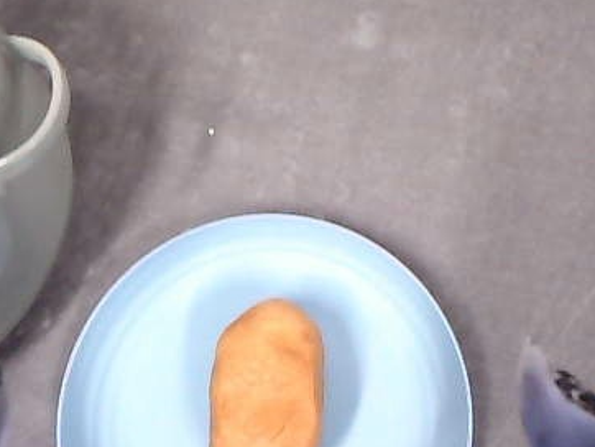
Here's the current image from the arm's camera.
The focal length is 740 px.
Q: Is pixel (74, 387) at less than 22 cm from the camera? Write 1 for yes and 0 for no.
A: 0
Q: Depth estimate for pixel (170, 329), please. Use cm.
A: The distance from the camera to pixel (170, 329) is 39.4 cm.
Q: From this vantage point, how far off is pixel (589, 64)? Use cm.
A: Along the camera's viewing axis, pixel (589, 64) is 44.3 cm out.
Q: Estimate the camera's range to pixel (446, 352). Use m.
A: From where the picture was taken, pixel (446, 352) is about 0.364 m away.
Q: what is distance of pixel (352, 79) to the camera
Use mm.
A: Relative to the camera, pixel (352, 79) sits at a depth of 456 mm.
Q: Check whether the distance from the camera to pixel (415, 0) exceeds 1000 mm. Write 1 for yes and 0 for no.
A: 0
